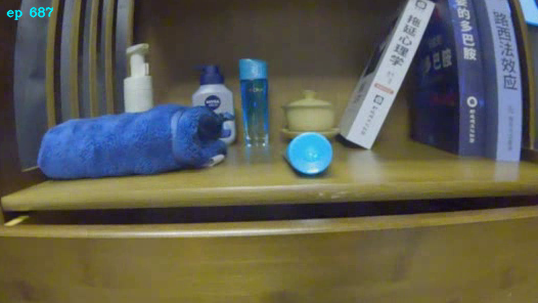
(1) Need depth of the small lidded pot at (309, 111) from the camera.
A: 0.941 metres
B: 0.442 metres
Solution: B
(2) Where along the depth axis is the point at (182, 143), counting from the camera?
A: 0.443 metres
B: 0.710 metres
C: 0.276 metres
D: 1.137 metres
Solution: C
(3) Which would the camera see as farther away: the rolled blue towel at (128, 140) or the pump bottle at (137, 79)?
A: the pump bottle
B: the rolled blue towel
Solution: A
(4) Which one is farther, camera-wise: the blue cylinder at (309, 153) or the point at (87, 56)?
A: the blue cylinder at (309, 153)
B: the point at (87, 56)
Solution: B
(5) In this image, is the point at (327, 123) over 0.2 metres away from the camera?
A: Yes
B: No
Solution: A
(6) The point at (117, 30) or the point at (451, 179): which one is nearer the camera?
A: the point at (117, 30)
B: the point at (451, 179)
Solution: B
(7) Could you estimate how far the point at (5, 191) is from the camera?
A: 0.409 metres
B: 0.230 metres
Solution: B
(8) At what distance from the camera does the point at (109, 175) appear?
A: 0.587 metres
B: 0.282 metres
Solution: B
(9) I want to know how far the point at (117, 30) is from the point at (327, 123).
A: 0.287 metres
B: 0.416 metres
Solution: B
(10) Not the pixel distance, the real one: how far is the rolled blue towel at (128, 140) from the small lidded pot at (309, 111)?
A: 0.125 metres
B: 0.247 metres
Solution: B
